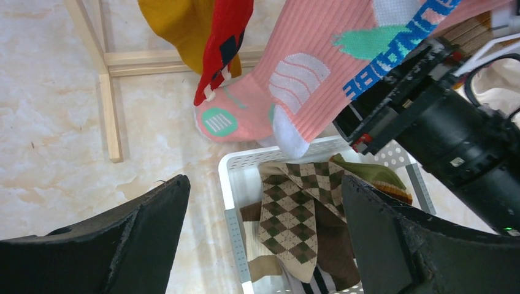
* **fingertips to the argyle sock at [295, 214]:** 22.5 cm
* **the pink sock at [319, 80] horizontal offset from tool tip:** 3.7 cm right
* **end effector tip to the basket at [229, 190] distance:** 16.6 cm
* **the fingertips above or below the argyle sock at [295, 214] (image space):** above
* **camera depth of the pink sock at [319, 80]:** 17.9 cm
